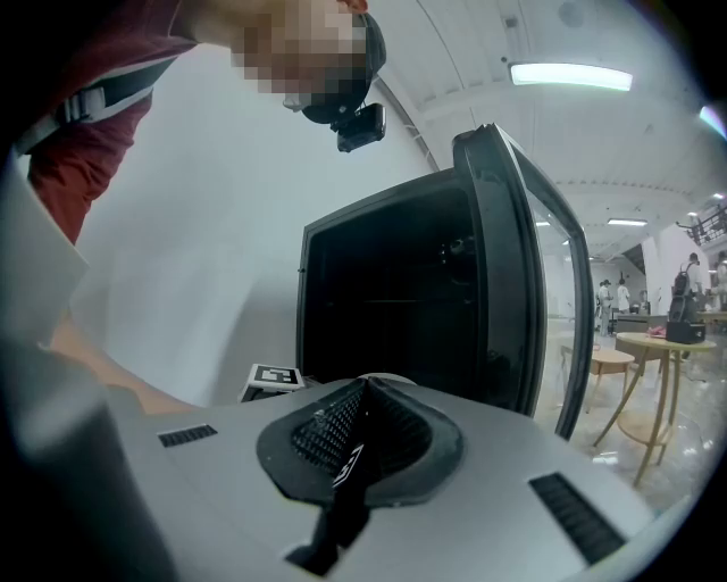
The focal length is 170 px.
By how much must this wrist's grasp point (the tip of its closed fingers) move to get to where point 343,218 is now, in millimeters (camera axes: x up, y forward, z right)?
(199, 233, -38)

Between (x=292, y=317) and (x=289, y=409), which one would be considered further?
(x=292, y=317)

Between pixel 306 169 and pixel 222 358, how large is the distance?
2.429ft

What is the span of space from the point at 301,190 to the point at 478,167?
63.4 centimetres

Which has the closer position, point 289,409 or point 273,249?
point 289,409

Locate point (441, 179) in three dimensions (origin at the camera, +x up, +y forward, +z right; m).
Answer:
(0.168, 0.223, 0.116)

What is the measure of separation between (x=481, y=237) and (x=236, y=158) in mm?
679

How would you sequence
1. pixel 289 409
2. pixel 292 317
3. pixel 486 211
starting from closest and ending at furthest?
pixel 289 409 → pixel 486 211 → pixel 292 317

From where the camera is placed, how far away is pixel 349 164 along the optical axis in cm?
84.8

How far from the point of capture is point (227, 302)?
38.1cm

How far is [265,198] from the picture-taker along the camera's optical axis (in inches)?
18.83

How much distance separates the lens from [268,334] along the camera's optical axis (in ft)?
1.515

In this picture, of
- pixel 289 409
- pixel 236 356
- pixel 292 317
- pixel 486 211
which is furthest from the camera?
pixel 292 317

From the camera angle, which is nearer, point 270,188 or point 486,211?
point 486,211

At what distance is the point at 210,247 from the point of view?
351 millimetres

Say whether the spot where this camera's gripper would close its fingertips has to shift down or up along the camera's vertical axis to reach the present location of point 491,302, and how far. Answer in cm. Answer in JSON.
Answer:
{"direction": "up", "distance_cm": 3.9}

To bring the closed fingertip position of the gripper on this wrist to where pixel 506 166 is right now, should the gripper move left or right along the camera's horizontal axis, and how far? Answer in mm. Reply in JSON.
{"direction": "right", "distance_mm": 161}

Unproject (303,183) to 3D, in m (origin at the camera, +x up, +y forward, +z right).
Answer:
(0.426, 0.607, -0.248)

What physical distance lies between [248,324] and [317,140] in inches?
33.86

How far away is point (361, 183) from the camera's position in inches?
36.30

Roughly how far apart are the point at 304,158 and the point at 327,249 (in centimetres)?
51.1

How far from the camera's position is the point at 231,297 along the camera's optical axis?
39.0cm

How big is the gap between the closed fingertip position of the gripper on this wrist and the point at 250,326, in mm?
448

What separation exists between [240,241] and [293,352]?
1.241ft

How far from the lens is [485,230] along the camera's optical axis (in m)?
0.159

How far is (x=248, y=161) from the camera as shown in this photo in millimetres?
420

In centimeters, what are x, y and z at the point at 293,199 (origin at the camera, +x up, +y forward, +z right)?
(33.3, 56.9, -26.6)
